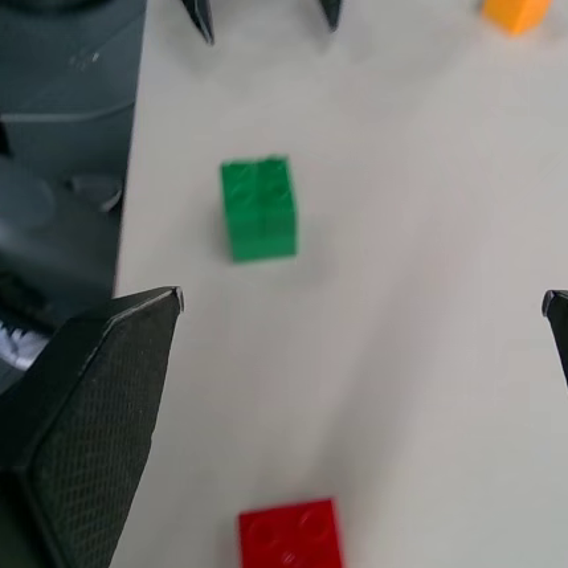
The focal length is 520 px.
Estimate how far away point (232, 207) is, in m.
0.211
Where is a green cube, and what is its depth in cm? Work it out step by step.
Location: (261, 208)
Endpoints: (254, 161), (265, 260)
Size in pixels = √((265 - 254)² + (260 - 161)²) = 100 px
Real size ≈ 4.4 cm
Depth = focal length × real size / size in pixels = 520 × 4.4 / 100 = 22.9 cm
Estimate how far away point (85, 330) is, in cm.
7.1
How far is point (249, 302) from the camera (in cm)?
23.1
